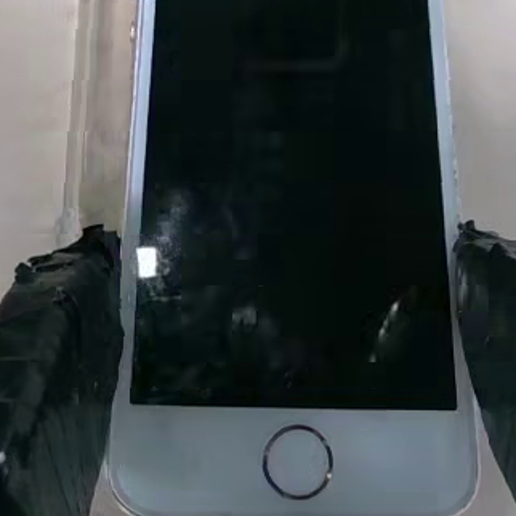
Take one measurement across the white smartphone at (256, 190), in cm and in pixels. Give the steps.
Physical span ≈ 5.5 cm
Edges: (126, 181), (457, 204)
Apparent span = sqrt((457 - 126)^2 + (204 - 181)^2) = 332 px
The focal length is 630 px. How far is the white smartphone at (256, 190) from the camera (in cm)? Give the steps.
Distance from the camera = focal length * physical span / apparent span = 630 * 5.5 / 332 = 10.4 cm
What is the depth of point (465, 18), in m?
0.135
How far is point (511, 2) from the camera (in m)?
0.138
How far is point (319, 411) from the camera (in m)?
0.094
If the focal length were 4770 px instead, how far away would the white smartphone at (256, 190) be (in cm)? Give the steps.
Distance from the camera = focal length * physical span / apparent span = 4770 * 5.5 / 332 = 79.0 cm
